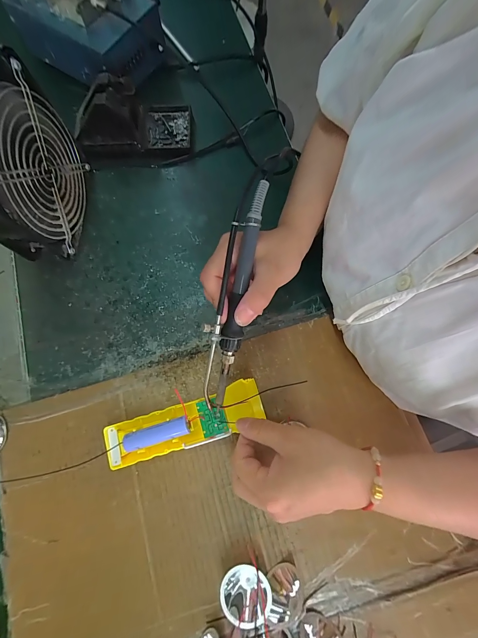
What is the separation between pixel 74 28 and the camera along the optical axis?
11.16 inches

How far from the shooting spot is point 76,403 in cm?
29.8

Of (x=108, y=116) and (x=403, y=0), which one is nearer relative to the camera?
(x=403, y=0)

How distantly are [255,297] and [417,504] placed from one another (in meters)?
0.190

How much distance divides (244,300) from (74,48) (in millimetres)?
334

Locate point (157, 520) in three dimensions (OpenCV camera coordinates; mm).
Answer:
(-80, 198, 275)

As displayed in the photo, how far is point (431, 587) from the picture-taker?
0.809 feet

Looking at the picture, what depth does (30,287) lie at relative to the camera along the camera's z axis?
32.3 cm

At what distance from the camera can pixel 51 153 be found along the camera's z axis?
0.913 feet

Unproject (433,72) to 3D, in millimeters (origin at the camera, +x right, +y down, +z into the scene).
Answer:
(118, -149, 170)

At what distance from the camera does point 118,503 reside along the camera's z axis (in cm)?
27.9

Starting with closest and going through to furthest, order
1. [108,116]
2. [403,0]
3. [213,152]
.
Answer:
[403,0] < [108,116] < [213,152]

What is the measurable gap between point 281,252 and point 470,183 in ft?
0.438

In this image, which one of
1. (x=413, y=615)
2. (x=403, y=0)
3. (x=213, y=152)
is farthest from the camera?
(x=213, y=152)

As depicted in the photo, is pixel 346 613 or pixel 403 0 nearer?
pixel 403 0

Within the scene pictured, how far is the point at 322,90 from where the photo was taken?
27.2cm

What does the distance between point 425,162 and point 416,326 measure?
0.114 meters

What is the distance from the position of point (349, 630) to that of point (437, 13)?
44.7 cm

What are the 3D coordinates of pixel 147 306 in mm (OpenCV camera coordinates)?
(-110, -15, 335)

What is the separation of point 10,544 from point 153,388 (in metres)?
0.187

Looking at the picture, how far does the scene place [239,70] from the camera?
1.313 ft

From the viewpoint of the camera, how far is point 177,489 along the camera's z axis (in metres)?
0.282

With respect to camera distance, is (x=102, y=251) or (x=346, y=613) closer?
(x=346, y=613)
